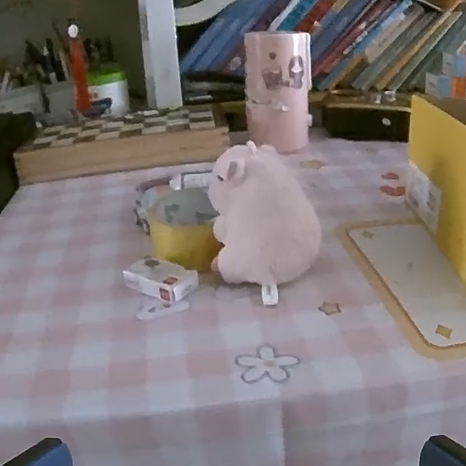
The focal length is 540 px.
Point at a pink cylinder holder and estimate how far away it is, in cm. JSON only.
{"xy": [275, 57], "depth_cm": 62.9}
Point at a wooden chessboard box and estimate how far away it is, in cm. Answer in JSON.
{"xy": [187, 135], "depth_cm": 65.7}
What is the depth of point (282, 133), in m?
0.683
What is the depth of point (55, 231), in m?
0.526
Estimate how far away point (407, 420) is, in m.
0.334
